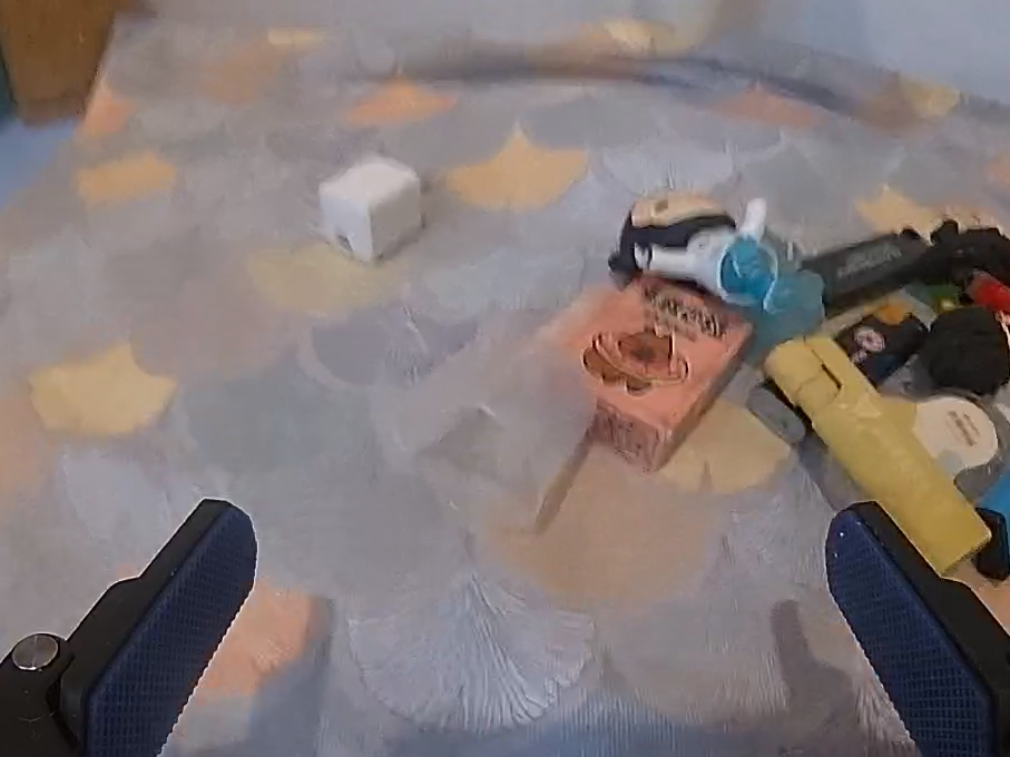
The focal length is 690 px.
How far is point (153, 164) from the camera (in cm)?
29.2
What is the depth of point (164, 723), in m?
0.07
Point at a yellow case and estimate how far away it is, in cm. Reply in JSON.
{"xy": [879, 446], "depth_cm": 15.5}
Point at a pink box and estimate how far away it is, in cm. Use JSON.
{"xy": [650, 374], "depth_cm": 18.2}
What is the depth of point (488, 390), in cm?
19.9
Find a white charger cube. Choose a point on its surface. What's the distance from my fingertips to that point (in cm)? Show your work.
Where the fingertips would meet: pixel (534, 487), depth ≈ 13.1 cm
White charger cube: pixel (372, 209), depth ≈ 23.0 cm
Ahead = object depth - fingertip depth = 23.0 - 13.1 = 9.9 cm
Right of the fingertips ≈ -5.6 cm
Down from the fingertips ≈ -6.9 cm
Straight-line distance = √(ahead² + right² + down²) = √(9.9² + (-5.6)² + (-6.9)²) = 13.3 cm
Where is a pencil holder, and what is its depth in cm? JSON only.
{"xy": [55, 23], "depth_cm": 30.4}
